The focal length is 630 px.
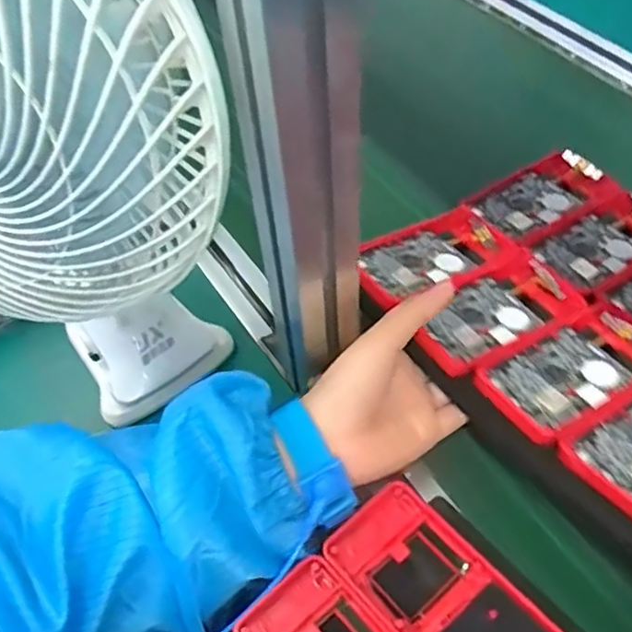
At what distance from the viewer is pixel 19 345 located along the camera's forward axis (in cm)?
51.1

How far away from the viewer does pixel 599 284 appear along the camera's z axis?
1.526 ft

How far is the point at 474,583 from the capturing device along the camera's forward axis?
328mm

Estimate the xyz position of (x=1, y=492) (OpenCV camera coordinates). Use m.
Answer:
(-0.168, 0.095, 0.321)

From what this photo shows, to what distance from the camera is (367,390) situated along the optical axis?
1.165 ft

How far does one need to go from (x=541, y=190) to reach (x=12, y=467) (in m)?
0.442

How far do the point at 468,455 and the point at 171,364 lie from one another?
209 millimetres

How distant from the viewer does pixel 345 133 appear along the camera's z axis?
28.5cm

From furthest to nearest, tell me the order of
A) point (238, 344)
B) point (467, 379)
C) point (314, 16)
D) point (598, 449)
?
point (238, 344) → point (467, 379) → point (598, 449) → point (314, 16)

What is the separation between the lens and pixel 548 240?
1.620 ft

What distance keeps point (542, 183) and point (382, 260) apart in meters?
0.177

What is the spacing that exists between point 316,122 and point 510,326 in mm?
212

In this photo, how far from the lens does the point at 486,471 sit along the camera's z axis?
1.310ft

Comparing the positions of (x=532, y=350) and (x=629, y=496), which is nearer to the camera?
(x=629, y=496)

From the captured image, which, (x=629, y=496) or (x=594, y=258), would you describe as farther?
(x=594, y=258)

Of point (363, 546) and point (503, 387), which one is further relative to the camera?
point (503, 387)

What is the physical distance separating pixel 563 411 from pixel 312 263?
6.69 inches

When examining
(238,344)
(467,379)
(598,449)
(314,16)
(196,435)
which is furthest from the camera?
(238,344)

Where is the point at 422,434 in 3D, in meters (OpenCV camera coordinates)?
(0.064, 0.074, 0.386)

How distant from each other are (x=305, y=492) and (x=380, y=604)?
69mm

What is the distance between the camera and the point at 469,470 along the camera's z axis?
40.4 cm

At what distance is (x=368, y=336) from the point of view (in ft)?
1.205

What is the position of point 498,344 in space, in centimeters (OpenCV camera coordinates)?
(11.6, 2.0, 41.2)
